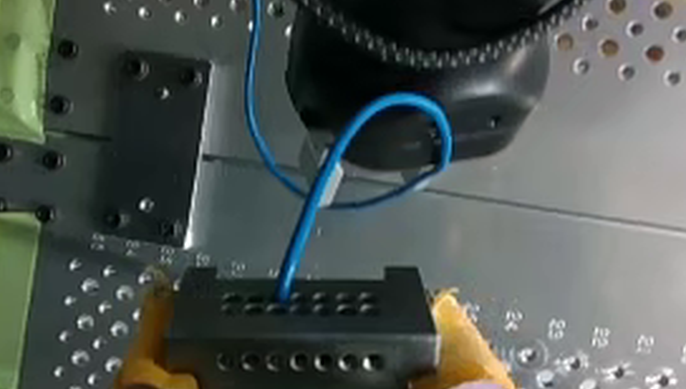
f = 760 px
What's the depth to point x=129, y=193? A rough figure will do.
16 inches

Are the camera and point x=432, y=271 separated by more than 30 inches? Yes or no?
No

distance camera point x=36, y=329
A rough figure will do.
16 inches

